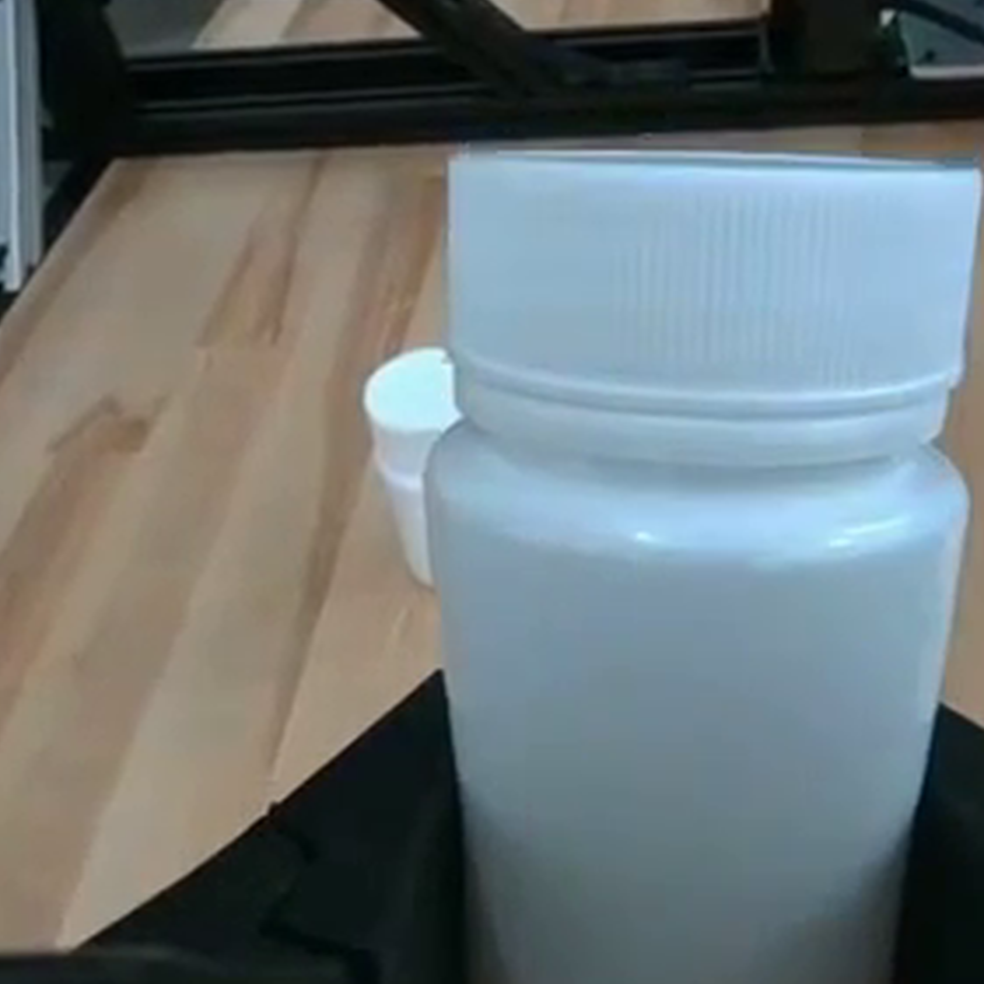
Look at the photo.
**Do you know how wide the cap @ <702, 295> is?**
Close to 16 millimetres.

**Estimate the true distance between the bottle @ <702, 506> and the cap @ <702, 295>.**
About 12 millimetres.

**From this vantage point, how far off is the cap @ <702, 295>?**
It's about 62 millimetres away.

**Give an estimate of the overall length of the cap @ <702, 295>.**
close to 31 millimetres

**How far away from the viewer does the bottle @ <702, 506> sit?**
Approximately 65 millimetres.

